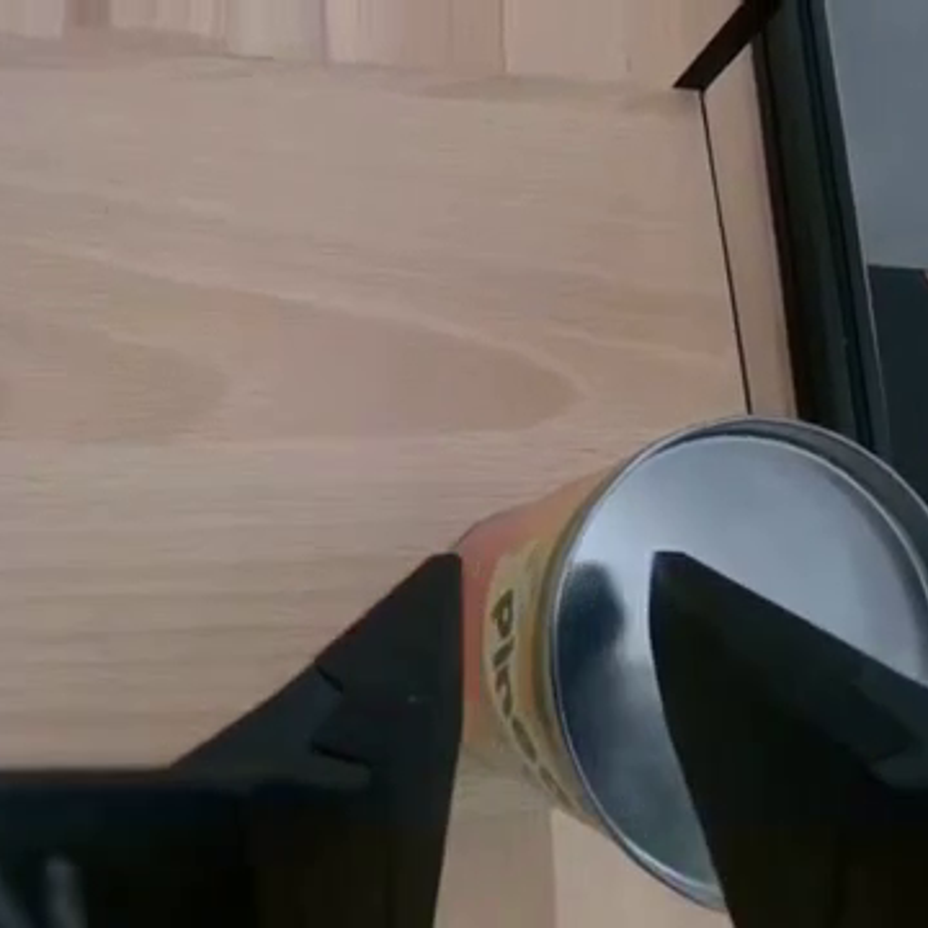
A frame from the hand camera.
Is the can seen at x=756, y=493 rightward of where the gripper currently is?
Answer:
Yes
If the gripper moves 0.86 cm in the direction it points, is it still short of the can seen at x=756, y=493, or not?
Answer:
Yes
